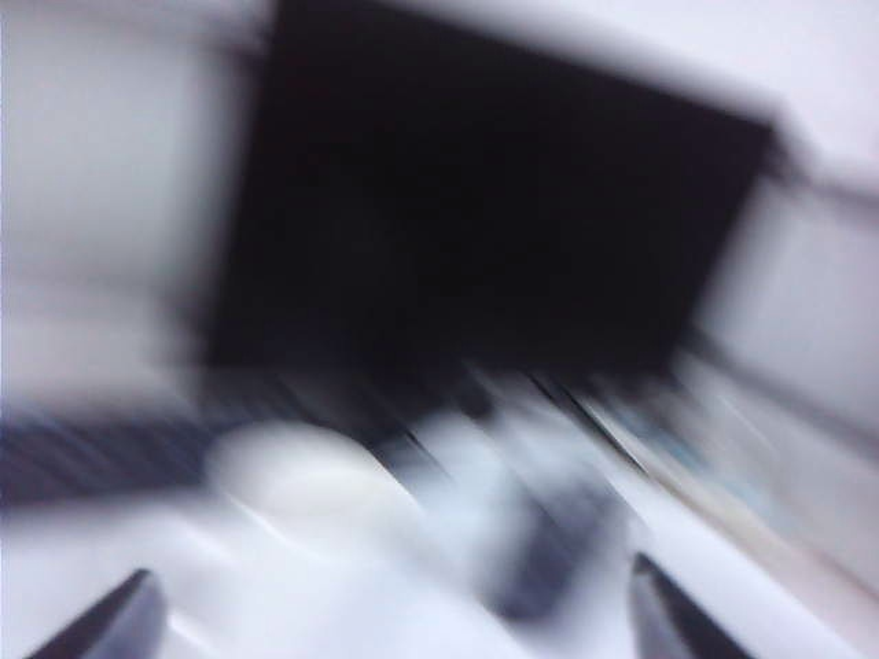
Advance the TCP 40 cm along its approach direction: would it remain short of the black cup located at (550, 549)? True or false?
False
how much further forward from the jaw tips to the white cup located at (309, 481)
Approximately 20.1 cm
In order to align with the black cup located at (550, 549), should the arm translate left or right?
Right
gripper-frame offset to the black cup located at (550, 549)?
Right 7.6 cm, down 26.6 cm, forward 24.4 cm
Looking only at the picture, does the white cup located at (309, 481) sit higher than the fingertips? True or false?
True
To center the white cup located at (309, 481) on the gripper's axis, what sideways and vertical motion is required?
Left 7.2 cm, down 16.5 cm
